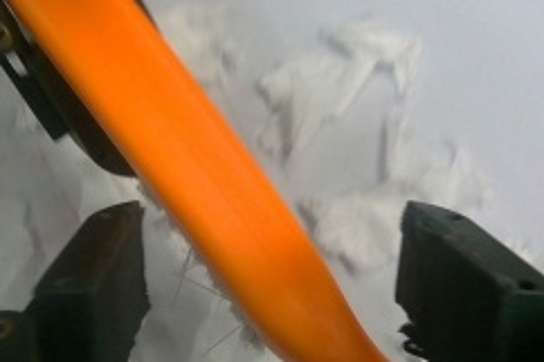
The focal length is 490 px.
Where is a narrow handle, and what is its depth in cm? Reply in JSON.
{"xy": [203, 167], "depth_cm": 8.2}
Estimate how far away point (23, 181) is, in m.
0.21
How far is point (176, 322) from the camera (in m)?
0.20
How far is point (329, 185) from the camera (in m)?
0.23
